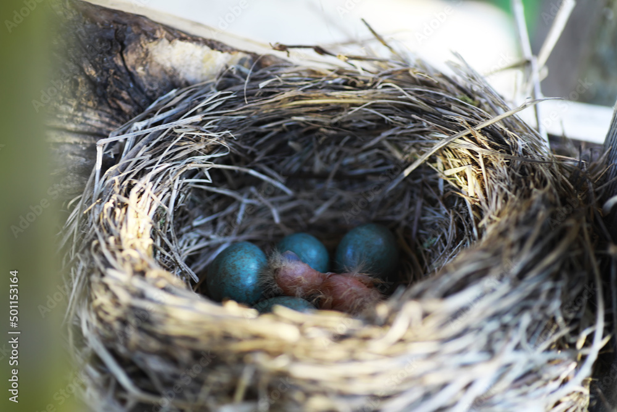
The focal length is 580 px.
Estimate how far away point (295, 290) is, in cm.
21.9
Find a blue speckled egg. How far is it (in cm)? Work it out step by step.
Pixel: (237, 273)
Opposite edges: (218, 301), (256, 246)
Size in the image = √((256 − 218)² + (301 − 246)²) = 67 px
Real size ≈ 2.5 cm
Distance from the camera = focal length × real size ÷ size in the image = 580 × 2.5 ÷ 67 = 21.6 cm
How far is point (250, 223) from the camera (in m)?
0.26
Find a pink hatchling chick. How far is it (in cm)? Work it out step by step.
Pixel: (348, 293)
Opposite edges: (319, 291), (380, 293)
Size in the image = √((380 − 319)² + (293 − 291)²) = 61 px
Real size ≈ 2.2 cm
Distance from the camera = focal length × real size ÷ size in the image = 580 × 2.2 ÷ 61 = 20.9 cm
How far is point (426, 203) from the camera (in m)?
0.25
